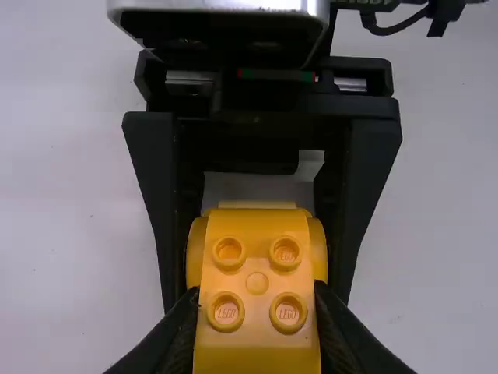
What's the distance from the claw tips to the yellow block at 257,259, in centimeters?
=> The gap is 1.5 cm.
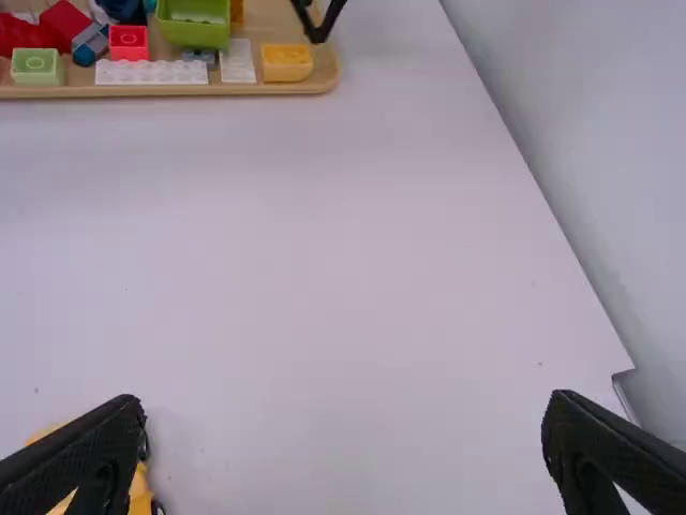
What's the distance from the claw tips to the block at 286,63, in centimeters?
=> The gap is 39.4 cm.
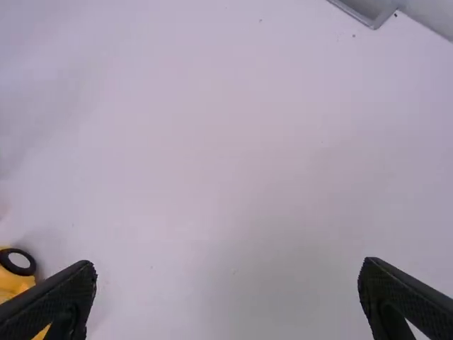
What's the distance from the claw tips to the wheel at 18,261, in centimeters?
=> The gap is 19.9 cm.
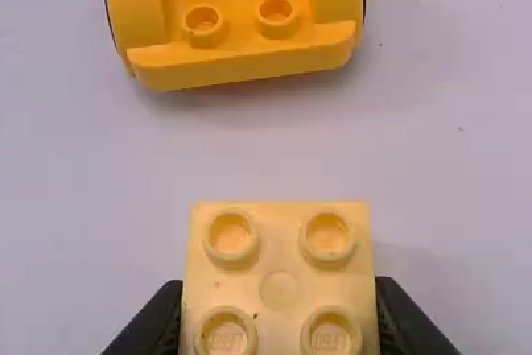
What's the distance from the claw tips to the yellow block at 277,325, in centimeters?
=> The gap is 1.3 cm.
